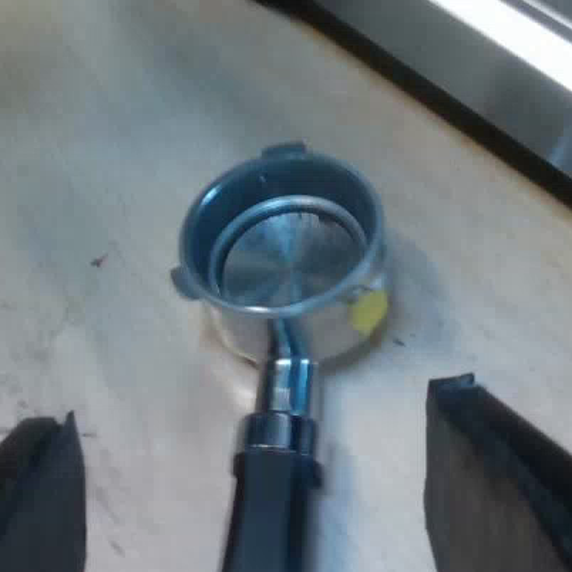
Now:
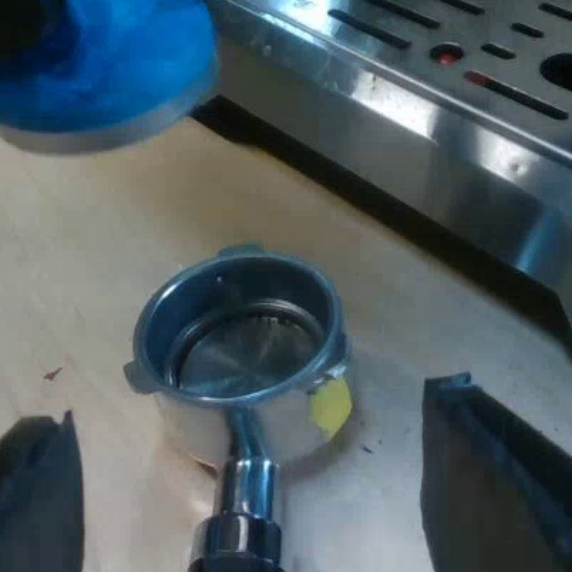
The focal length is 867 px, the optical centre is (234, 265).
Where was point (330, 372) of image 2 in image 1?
[370, 284]
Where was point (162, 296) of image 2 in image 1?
[205, 199]
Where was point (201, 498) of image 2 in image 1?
[243, 385]
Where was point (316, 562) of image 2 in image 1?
[350, 449]
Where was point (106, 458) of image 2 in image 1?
[152, 345]
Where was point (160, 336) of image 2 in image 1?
[203, 240]
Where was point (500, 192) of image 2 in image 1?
[549, 94]
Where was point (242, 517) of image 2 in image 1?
[281, 414]
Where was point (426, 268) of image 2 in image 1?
[466, 157]
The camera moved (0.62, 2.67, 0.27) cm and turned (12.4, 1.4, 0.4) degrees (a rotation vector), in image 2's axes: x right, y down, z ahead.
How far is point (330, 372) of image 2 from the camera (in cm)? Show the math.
In image 1: (370, 284)
Lens distortion: small
Corrected for the turn = (370, 284) rotated by (-12.4, -1.4, -0.4) degrees = (353, 474)
Disparity in y = 474 − 372 = 102 px
Pixels from centre = 474 − 265 = 209 px
Depth = (focal length × move down − pixels from centre × move ahead) / disparity = (867 × 2.67 − 209 × 0.27) / 102 = (2314.89 − 56.43) / 102 = 2258.46 / 102 = 22.1 cm
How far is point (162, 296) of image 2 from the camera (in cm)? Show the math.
In image 1: (205, 199)
Lens distortion: small
Corrected for the turn = (205, 199) rotated by (-12.4, -1.4, -0.4) degrees = (184, 388)
Disparity in y = 388 − 296 = 92 px
Pixels from centre = 388 − 265 = 123 px
Depth = (focal length × move down − pixels from centre × move ahead) / disparity = (867 × 2.67 − 123 × 0.27) / 92 = (2314.89 − 33.21) / 92 = 2281.68 / 92 = 24.8 cm
